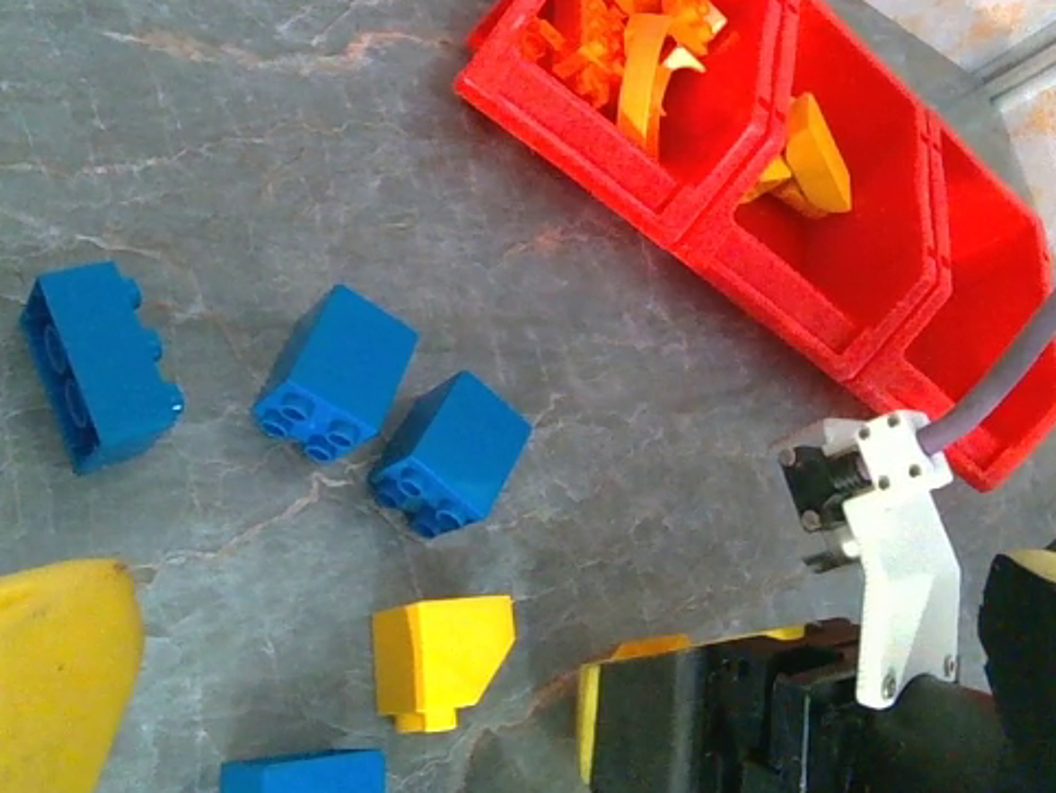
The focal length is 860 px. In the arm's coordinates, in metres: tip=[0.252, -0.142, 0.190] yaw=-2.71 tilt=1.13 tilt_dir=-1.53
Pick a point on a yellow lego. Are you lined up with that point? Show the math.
Yellow lego: at (439, 649)
Spot straight below the gripper: (115, 707)
Gap right in the picture ≈ 0.075 m
Gap up in the picture ≈ 0.017 m
Picture right, in the arm's axes = (cos(yaw), sin(yaw)) = (cos(-2.71), sin(-2.71)) = (-0.908, -0.418)
Picture up, in the arm's axes = (-sin(yaw), cos(yaw)) = (0.418, -0.908)
Move = gap right × picture right + gap up × picture up = 0.075 × (-0.908, -0.418) + 0.017 × (0.418, -0.908) = (-0.061, -0.047) m
New position = tip + move = (0.252, -0.142) + (-0.061, -0.047) = (0.191, -0.189) m
Distance to move = √((-0.061)² + (-0.047)²) = 0.077 m
Lined up (within 0.02 m)? 0.077 ≥ 0.02, so no
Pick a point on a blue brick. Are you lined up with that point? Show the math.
Blue brick: at (88, 342)
Spot straight below the gripper: (115, 707)
Gap right in the picture ≈ -0.033 m
Gap up in the picture ≈ 0.080 m
Picture right, in the arm's axes = (cos(yaw), sin(yaw)) = (cos(-2.71), sin(-2.71)) = (-0.908, -0.418)
Picture up, in the arm's axes = (-sin(yaw), cos(yaw)) = (0.418, -0.908)
Move = gap right × picture right + gap up × picture up = -0.033 × (-0.908, -0.418) + 0.080 × (0.418, -0.908) = (0.063, -0.059) m
New position = tip + move = (0.252, -0.142) + (0.063, -0.059) = (0.315, -0.201) m
Distance to move = √(0.063² + (-0.059)²) = 0.086 m
Lined up (within 0.02 m)? 0.086 ≥ 0.02, so no
